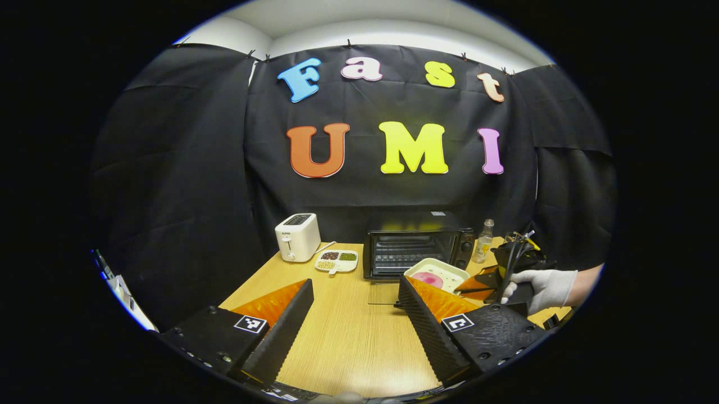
Comparing the desk at pixel <348, 336> and pixel <336, 221>, the more distant object is pixel <336, 221>.
Of pixel <278, 266> and pixel <341, 196>, the one nearer the lens is pixel <278, 266>.
The camera sees pixel <247, 207> at a depth of 0.719 m.
Comparing pixel <345, 236> and pixel <315, 251>, the more distant object is pixel <345, 236>.
Relative to the camera, pixel <402, 88> sits at a depth of 0.697 m.
The desk at pixel <348, 336> lies at a distance from pixel <336, 221> of about 0.571 m.
The distance from pixel <247, 207> to pixel <315, 251> is 0.396 m.
The distance separating pixel <341, 196> and pixel <402, 88> is roughly 0.692 m.
